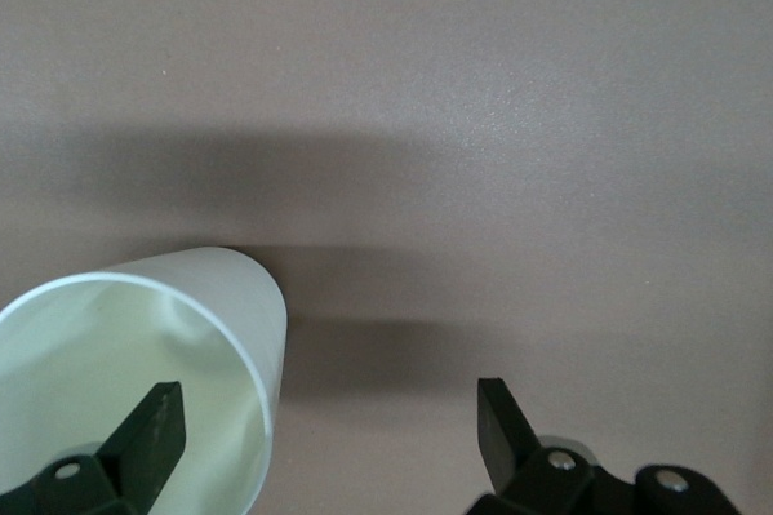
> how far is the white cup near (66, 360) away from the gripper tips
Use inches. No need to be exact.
3 in.
